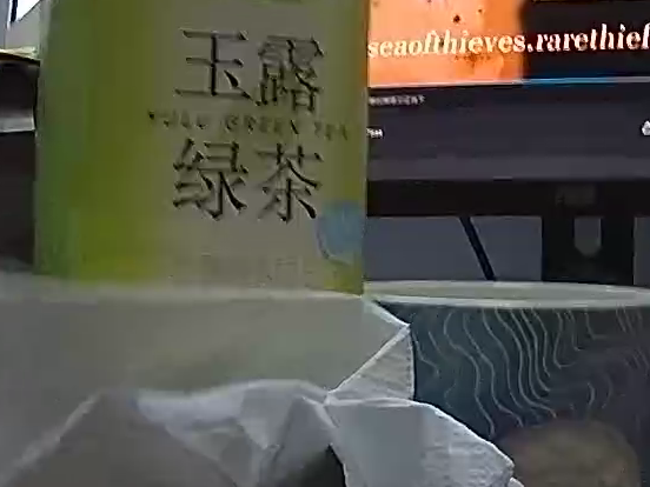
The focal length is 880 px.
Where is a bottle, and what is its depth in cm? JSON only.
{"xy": [200, 121], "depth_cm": 15.3}
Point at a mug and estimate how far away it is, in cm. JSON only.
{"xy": [559, 375], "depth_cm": 16.8}
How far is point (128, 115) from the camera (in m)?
0.150
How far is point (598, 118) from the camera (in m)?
0.474
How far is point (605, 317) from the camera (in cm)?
17.1
